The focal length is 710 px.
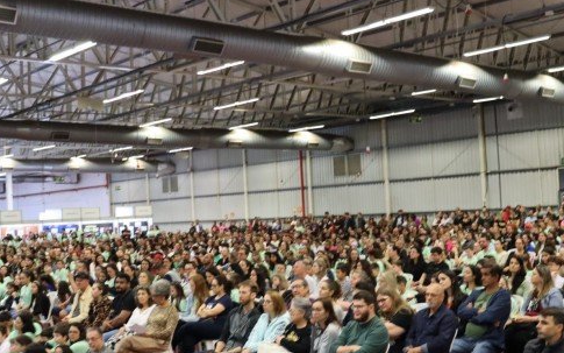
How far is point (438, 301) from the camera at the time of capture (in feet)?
20.6

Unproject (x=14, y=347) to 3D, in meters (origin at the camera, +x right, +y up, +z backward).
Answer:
(-3.26, -2.09, -8.92)

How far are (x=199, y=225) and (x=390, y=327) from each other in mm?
29059

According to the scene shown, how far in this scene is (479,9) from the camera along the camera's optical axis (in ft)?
53.6

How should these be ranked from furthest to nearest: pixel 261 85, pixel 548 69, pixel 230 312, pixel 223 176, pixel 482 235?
pixel 223 176 → pixel 261 85 → pixel 548 69 → pixel 482 235 → pixel 230 312

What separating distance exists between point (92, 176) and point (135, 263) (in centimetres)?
2971

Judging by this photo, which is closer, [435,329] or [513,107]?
[435,329]

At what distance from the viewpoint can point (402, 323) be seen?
21.7 ft

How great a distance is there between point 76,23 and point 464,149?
55.6 feet

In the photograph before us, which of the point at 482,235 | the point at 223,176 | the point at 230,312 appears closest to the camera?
the point at 230,312

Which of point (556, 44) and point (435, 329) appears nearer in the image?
point (435, 329)

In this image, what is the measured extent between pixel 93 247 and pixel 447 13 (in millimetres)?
11376

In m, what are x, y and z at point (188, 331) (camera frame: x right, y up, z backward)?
(-1.10, -1.84, -8.56)

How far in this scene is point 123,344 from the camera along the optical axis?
784 cm

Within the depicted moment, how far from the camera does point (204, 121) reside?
27.7m

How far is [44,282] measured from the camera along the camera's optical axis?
12770mm

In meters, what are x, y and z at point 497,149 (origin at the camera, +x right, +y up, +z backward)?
(7.17, 0.89, -23.45)

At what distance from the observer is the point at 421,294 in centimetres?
963

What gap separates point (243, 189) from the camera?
3331cm

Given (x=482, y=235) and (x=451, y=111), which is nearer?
(x=482, y=235)

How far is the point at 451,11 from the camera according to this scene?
51.3 ft

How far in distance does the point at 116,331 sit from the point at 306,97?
1610 centimetres

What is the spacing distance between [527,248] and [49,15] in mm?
8567
